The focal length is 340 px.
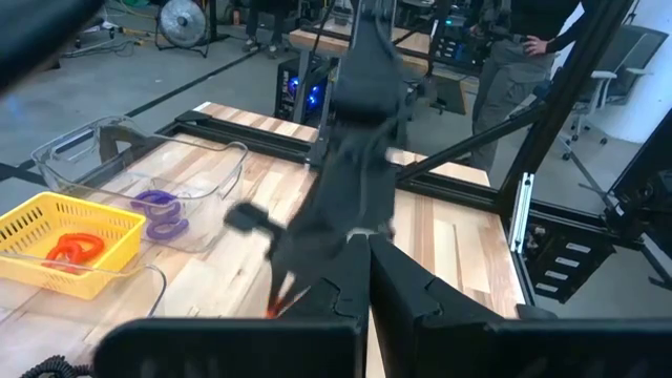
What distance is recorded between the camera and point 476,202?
2.336 feet

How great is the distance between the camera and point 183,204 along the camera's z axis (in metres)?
0.567

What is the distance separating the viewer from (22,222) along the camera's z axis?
43.4cm

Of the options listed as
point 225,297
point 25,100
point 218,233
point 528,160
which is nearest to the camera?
point 225,297

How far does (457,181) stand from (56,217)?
0.727 meters

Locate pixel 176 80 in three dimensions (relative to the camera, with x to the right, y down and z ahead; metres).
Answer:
(-1.568, -1.088, 3.284)

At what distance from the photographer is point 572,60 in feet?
1.776

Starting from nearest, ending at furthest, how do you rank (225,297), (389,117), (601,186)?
(389,117) → (225,297) → (601,186)

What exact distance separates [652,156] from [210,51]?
177.34 inches

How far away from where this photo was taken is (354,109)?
1.058 feet

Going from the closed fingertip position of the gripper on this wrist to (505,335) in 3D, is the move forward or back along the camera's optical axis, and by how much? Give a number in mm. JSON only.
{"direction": "back", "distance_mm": 74}

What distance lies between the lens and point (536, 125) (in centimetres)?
60.5

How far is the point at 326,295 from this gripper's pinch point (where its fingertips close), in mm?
45

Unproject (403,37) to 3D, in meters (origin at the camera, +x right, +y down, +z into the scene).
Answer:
(0.396, -0.938, 2.049)

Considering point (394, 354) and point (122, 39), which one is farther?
point (122, 39)

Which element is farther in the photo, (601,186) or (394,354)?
(601,186)

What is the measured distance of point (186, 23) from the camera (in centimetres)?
375.4

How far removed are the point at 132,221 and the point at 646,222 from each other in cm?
89.4

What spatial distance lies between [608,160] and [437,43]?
2.493 metres

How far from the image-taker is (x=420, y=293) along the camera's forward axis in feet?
0.221

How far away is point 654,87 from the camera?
10.875 feet

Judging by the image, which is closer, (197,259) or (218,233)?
(197,259)

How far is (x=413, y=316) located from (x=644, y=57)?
4.635 meters

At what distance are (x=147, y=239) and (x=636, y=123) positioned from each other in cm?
454.0

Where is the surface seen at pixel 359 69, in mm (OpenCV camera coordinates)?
(21, -121, 334)

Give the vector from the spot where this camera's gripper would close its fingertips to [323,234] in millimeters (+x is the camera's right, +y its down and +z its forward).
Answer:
(-22, 15, 162)

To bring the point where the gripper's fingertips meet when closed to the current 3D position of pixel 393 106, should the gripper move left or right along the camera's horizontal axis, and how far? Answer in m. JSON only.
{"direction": "right", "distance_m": 0.042}
